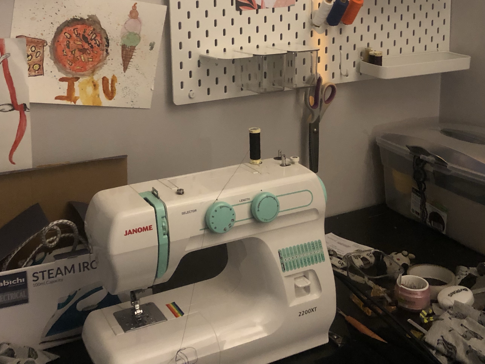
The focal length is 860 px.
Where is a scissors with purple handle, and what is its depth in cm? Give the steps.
Location: (316, 113)
Opposite edges: (312, 171), (322, 77)
Apparent size = √((322 - 312)² + (171 - 77)²) = 95 px
True size ≈ 18.4 cm
Depth = focal length × true size / apparent size = 860 × 18.4 / 95 = 166.6 cm
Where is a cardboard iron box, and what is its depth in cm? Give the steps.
Location: (59, 272)
Opposite edges: (25, 343), (53, 165)
Apparent size = √((53 - 25)² + (343 - 165)²) = 180 px
True size ≈ 28.6 cm
Depth = focal length × true size / apparent size = 860 × 28.6 / 180 = 136.6 cm
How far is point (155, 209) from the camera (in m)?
1.245
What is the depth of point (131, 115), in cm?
152.8
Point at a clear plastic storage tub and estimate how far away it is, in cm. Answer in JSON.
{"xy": [476, 185], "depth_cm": 157.7}
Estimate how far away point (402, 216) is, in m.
1.759
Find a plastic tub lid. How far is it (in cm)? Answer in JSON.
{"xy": [477, 153], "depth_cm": 159.7}
